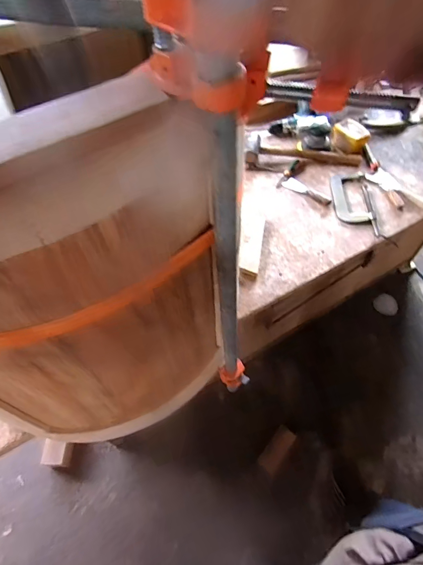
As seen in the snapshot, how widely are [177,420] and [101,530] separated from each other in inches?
18.28

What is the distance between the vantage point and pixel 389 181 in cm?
103.0

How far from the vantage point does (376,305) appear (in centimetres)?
168.3

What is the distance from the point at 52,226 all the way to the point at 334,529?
138.4cm

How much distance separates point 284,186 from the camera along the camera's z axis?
105.3 centimetres

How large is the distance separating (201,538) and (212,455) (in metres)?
0.269

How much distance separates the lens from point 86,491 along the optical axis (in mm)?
1319

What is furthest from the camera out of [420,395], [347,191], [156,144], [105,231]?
[420,395]

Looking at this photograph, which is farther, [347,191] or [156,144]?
[347,191]

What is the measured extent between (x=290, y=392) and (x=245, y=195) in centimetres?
83.4

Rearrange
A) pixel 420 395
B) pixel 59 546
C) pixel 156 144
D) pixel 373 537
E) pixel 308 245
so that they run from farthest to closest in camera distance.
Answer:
1. pixel 420 395
2. pixel 59 546
3. pixel 308 245
4. pixel 373 537
5. pixel 156 144

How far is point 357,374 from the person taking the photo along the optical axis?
4.879 feet

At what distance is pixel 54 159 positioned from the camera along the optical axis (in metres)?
0.227

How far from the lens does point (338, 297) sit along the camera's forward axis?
1605mm

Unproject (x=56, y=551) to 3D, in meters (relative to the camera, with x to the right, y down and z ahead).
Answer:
(-0.549, 0.951, 1.228)

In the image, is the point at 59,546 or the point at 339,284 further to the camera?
the point at 339,284

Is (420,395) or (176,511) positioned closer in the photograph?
(176,511)

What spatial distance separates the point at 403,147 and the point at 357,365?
888 mm

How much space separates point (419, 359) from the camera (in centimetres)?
158.0

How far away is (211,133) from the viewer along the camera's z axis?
0.272 meters

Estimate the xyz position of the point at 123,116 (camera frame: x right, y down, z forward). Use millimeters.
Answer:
(-62, -116, 242)

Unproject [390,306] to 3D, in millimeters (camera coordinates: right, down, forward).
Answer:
(868, 116, 1680)

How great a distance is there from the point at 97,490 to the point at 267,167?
132.4 cm
